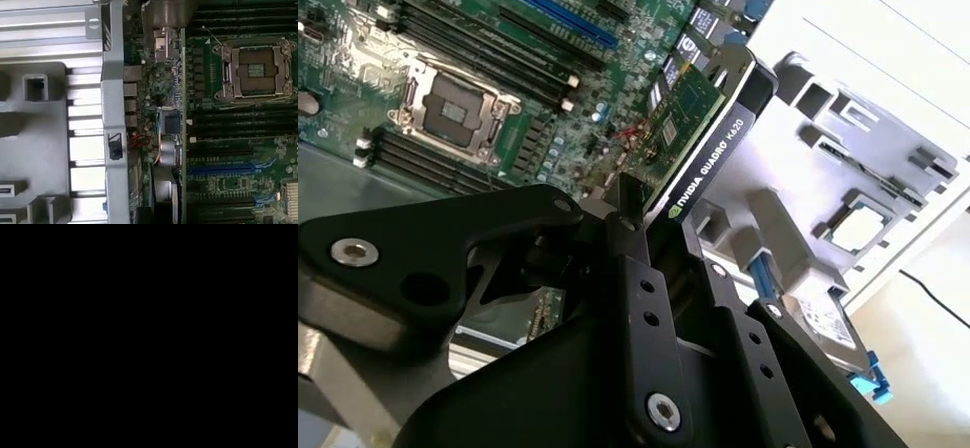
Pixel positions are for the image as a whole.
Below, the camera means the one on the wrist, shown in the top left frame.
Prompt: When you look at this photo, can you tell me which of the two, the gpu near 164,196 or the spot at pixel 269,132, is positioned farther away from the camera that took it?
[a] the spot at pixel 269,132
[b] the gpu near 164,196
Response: a

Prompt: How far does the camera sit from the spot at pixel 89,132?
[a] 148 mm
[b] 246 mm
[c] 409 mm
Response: c

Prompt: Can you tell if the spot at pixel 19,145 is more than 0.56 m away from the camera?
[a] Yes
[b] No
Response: b

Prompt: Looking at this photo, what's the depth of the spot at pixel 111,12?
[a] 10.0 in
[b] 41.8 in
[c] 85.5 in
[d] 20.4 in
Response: a

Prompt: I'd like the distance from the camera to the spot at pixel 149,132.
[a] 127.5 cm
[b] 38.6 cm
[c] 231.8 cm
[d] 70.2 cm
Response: b

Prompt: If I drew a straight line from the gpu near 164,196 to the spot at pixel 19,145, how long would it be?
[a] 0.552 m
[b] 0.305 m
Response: b

